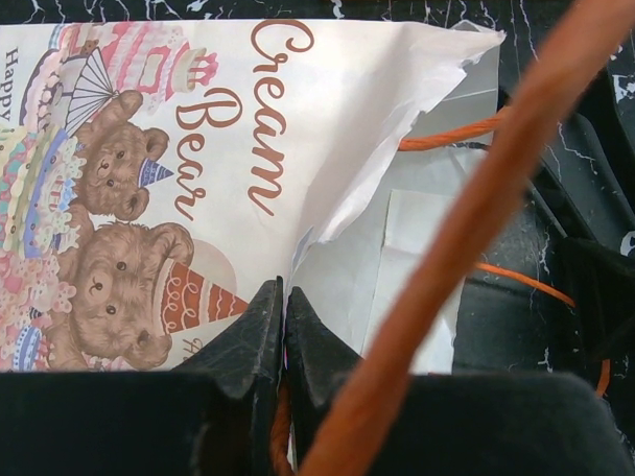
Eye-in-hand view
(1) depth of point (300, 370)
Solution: 8.2 centimetres
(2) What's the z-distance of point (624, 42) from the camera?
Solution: 33.8 centimetres
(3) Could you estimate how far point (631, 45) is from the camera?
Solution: 33.7 centimetres
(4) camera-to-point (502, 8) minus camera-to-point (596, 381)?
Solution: 5.0 centimetres
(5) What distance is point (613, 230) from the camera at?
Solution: 31.4 centimetres
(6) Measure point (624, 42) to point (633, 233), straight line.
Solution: 14.1 centimetres
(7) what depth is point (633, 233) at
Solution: 31.3 centimetres
